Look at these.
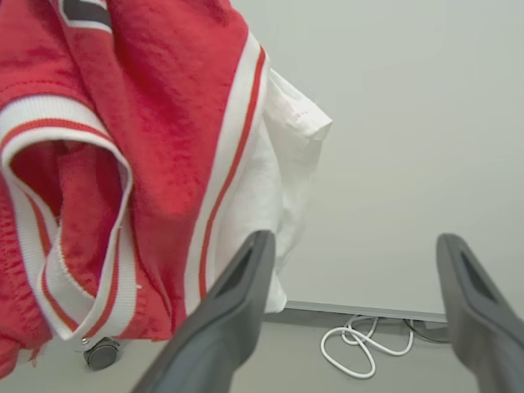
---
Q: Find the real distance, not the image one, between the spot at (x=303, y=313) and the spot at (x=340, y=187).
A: Around 0.372 m, point to point.
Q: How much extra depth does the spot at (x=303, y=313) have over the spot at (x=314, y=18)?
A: Roughly 0.305 m.
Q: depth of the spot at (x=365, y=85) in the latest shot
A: I'd say 0.660 m.
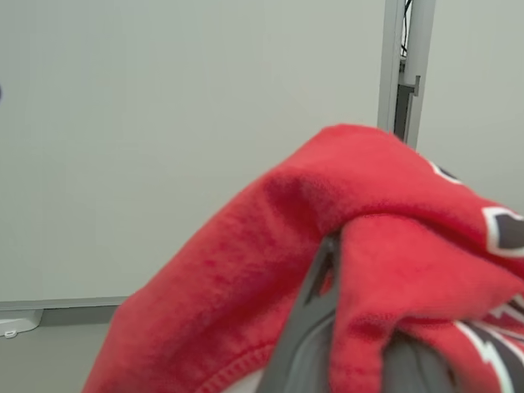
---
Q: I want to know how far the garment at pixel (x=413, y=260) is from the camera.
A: The depth is 0.070 m.
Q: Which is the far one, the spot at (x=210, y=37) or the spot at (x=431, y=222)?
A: It would be the spot at (x=210, y=37).
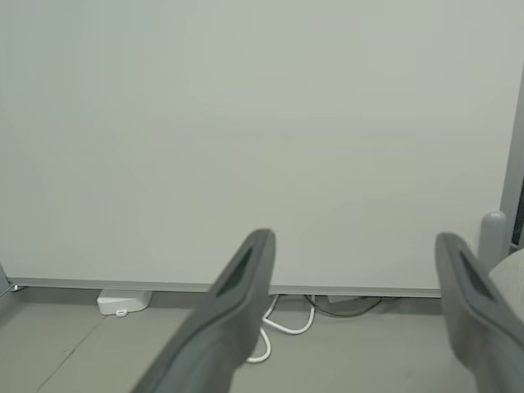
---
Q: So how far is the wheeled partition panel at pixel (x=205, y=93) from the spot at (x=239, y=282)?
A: It's about 0.596 m.
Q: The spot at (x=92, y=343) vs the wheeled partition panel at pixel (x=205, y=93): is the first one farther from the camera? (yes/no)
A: Yes.
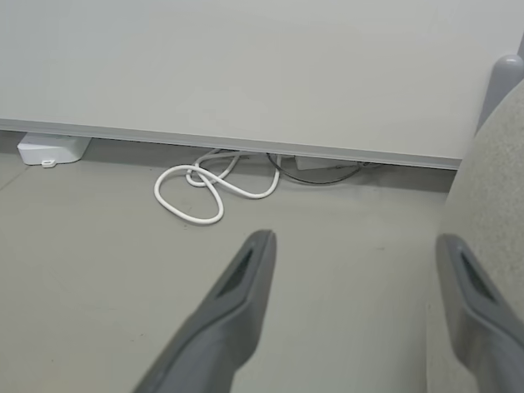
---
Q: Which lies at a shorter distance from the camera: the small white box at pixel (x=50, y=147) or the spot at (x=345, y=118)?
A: I'd say the spot at (x=345, y=118).
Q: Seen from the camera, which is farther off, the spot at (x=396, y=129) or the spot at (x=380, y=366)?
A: The spot at (x=396, y=129) is farther.
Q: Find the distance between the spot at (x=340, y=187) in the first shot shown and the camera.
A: Close to 0.744 m.
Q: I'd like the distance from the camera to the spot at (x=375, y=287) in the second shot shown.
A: About 0.065 m from the camera.
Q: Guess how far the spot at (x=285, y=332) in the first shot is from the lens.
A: Looks like 0.914 m.
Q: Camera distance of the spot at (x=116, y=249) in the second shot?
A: Around 0.832 m.
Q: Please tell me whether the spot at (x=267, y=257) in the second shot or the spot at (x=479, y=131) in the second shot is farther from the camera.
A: The farther one is the spot at (x=479, y=131) in the second shot.
